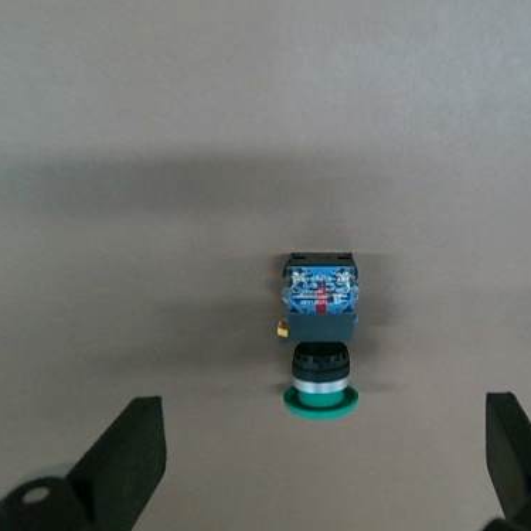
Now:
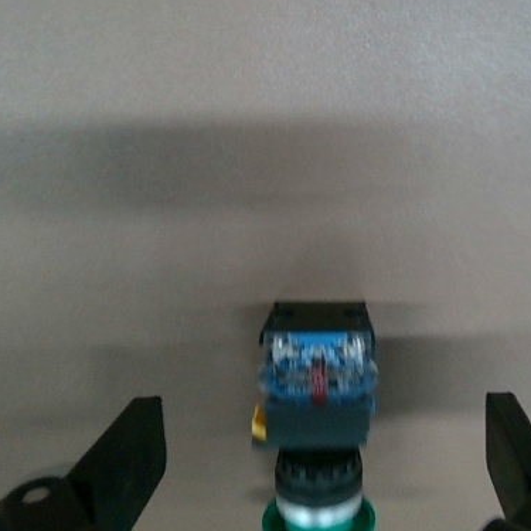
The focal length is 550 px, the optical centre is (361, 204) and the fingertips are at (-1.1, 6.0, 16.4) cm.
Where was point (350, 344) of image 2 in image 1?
[342, 274]
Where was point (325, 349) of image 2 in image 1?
[326, 277]
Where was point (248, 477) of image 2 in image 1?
[269, 377]
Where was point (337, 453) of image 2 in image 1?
[333, 345]
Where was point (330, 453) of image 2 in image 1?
[328, 345]
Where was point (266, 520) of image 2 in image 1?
[287, 397]
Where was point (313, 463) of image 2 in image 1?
[318, 353]
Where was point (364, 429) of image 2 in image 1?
[350, 330]
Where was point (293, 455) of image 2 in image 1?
[305, 347]
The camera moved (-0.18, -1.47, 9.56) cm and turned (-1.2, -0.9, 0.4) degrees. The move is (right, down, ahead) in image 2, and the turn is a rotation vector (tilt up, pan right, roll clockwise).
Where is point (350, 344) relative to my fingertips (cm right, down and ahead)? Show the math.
In image 1: (342, 274)
Lens distortion: small
Corrected for the turn = (342, 274) rotated by (1.2, 0.9, -0.4) degrees = (351, 262)
Parallax in y = 262 - 344 = -82 px
Pixels from centre = 262 - 204 = 58 px
Depth = (focal length × move down - pixels from centre × move ahead) / parallax = (550 × (-1.47) - 58 × 9.56) / (-82) = (-808.5 - 554.48) / (-82) = -1362.98 / (-82) = 16.6 cm
Right of the camera = (x - centre x) × depth / focal length = (350 - 361) × 16.6 / 550 = -0.3 cm
Down from the camera = (y - centre y) × depth / focal length = (344 - 204) × 16.6 / 550 = 4.2 cm
From the fingertips = (right, down, depth) - fingertips = (-0.3, 4.2, 16.6) - (-1.1, 6.0, 16.4) = (0.8, -1.8, 0.2) cm
Between the fingers? maybe
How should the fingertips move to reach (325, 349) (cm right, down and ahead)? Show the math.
In image 1: (326, 277)
Lens distortion: small
Corrected for the turn = (326, 277) rotated by (1.2, 0.9, -0.4) degrees = (335, 265)
Parallax in y = 265 - 349 = -84 px
Pixels from centre = 265 - 204 = 61 px
Depth = (focal length × move down - pixels from centre × move ahead) / parallax = (550 × (-1.47) - 61 × 9.56) / (-84) = (-808.5 - 583.16) / (-84) = -1391.66 / (-84) = 16.6 cm
Right of the camera = (x - centre x) × depth / focal length = (325 - 361) × 16.6 / 550 = -1.1 cm
Down from the camera = (y - centre y) × depth / focal length = (349 - 204) × 16.6 / 550 = 4.4 cm
From the fingertips = (right, down, depth) - fingertips = (-1.1, 4.4, 16.6) - (-1.1, 6.0, 16.4) = (0.0, -1.6, 0.2) cm
Between the fingers? maybe
